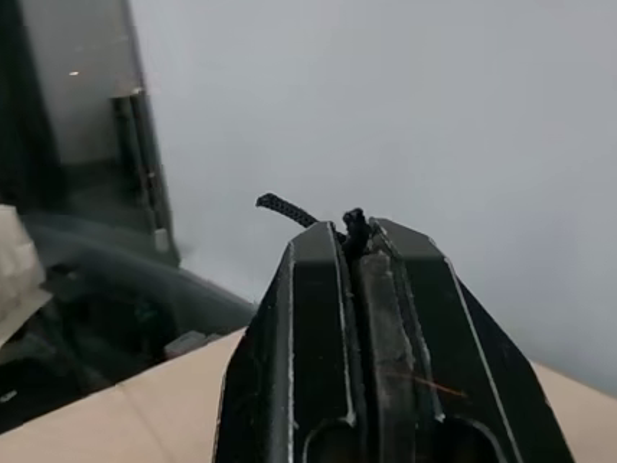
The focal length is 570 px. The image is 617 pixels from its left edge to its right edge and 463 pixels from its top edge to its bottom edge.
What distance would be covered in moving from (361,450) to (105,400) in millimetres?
711

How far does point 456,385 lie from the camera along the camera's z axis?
0.208 ft

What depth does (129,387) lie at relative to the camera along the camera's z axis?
71.9 cm

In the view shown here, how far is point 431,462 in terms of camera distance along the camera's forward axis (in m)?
0.063

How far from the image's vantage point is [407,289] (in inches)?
2.91

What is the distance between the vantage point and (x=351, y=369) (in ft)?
0.209

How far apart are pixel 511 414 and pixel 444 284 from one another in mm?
18

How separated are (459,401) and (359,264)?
0.025 m

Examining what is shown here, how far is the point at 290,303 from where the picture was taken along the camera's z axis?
0.237ft

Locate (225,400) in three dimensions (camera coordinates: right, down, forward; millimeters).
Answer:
(-9, 19, 66)

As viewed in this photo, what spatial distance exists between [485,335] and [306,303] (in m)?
0.022

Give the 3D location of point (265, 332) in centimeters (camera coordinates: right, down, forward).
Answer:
(-0.5, 1.2, 7.0)

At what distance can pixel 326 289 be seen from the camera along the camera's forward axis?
74mm

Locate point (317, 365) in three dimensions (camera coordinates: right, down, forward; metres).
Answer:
(0.001, 0.015, 0.064)

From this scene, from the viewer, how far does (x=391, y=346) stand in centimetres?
6.9

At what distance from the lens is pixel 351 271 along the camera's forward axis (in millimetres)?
82
